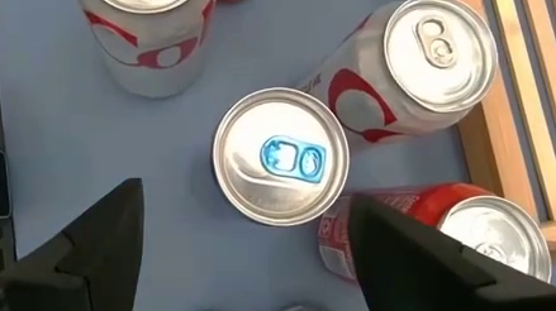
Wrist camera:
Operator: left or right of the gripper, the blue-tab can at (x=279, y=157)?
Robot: Right.
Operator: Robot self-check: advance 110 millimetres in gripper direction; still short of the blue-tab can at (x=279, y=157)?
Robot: Nope.
